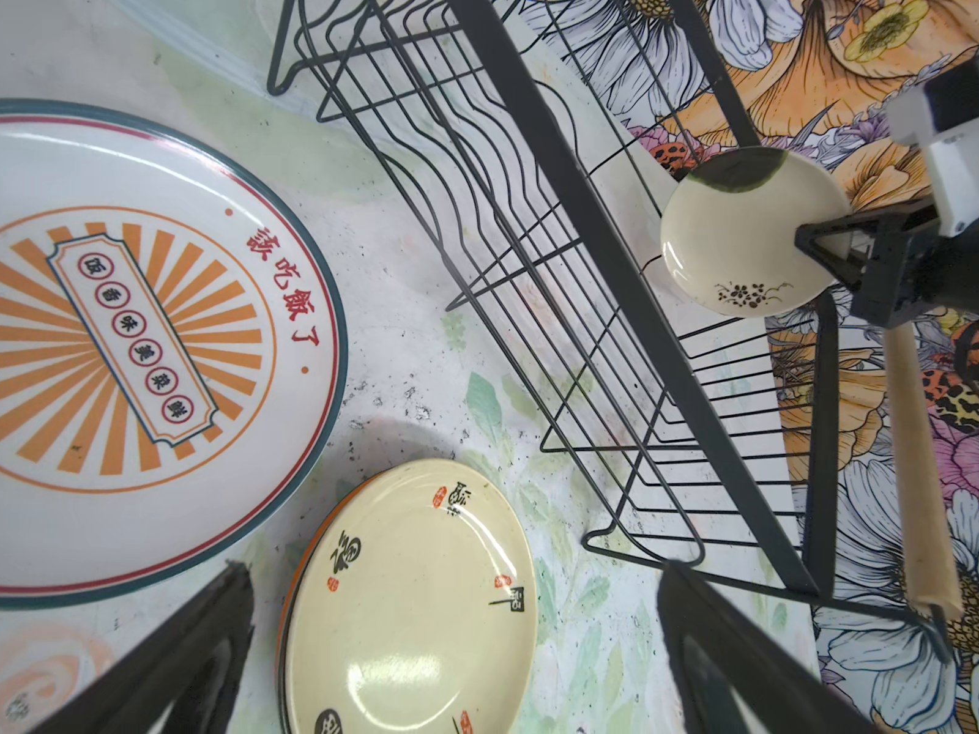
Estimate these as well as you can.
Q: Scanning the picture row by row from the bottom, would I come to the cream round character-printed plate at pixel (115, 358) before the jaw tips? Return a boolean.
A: False.
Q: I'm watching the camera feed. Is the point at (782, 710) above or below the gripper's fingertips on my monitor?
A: The point at (782, 710) appears below the gripper's fingertips in the photo.
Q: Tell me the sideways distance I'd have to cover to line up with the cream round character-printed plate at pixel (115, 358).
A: I'd say 13.7 cm to the left.
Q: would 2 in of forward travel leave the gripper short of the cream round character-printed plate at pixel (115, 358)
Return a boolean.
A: True
